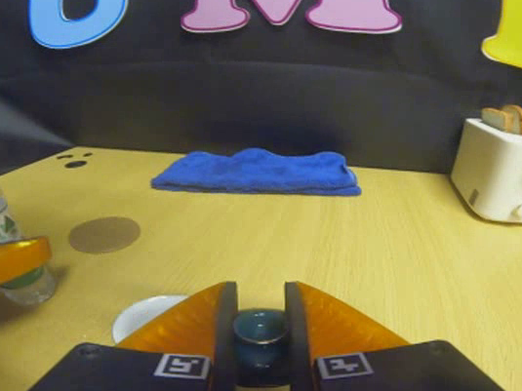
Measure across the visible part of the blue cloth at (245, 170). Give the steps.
True span ≈ 33.8 cm
Edges: (168, 168), (353, 173)
Span in the image = √((353 - 168)² + (173 - 168)²) = 185 px
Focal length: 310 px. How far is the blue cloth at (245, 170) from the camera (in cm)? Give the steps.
Depth = focal length · true span / span in the image = 310 · 33.8 / 185 = 56.6 cm
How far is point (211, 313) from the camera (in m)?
0.109
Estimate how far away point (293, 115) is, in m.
0.575
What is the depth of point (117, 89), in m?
0.606
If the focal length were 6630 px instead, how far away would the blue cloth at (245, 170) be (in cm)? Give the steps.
Depth = focal length · true span / span in the image = 6630 · 33.8 / 185 = 1211.3 cm
